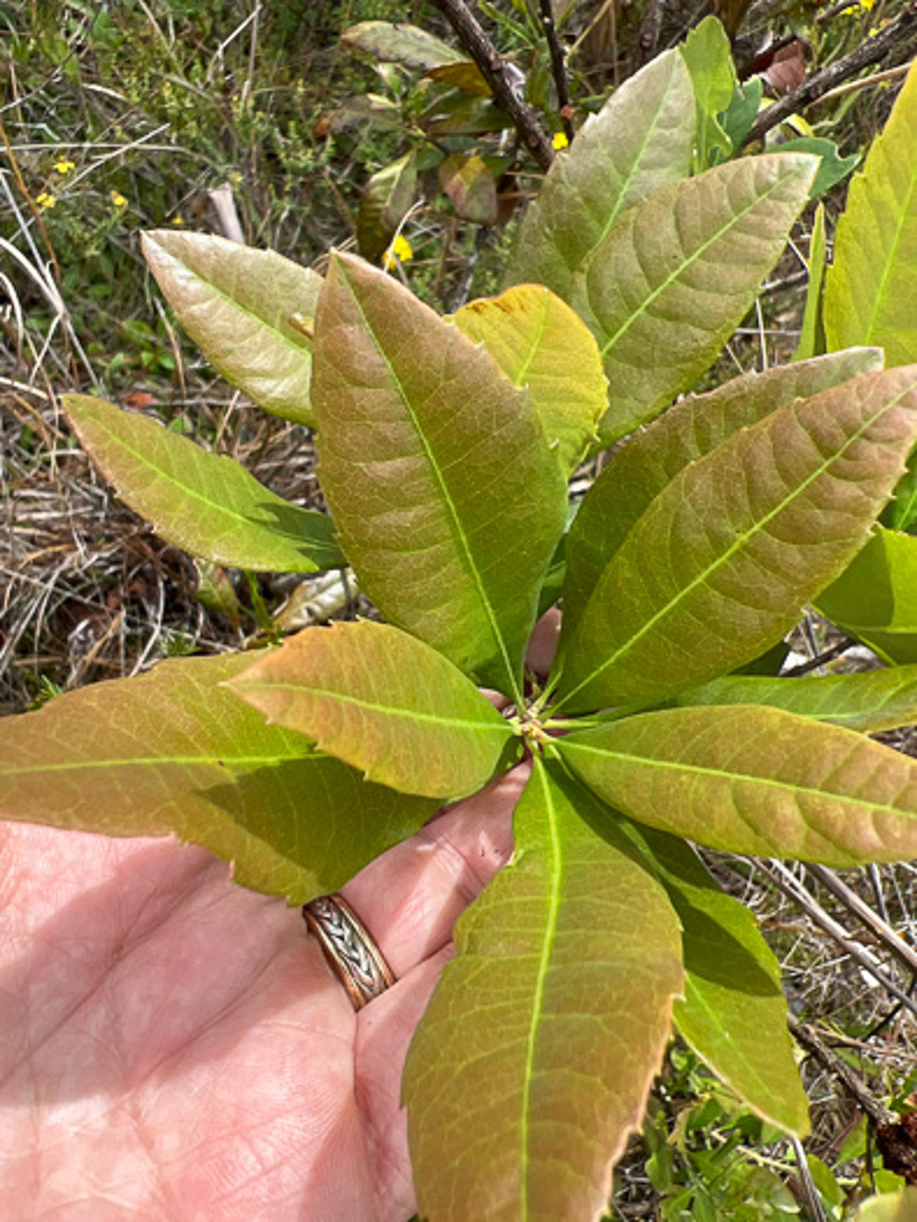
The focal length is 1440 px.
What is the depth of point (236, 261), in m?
0.249
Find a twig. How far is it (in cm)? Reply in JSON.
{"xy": [841, 1071], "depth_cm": 29.3}
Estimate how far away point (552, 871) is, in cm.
21.8
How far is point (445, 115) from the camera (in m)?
0.351
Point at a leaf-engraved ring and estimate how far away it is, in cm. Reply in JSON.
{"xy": [347, 948], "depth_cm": 28.1}
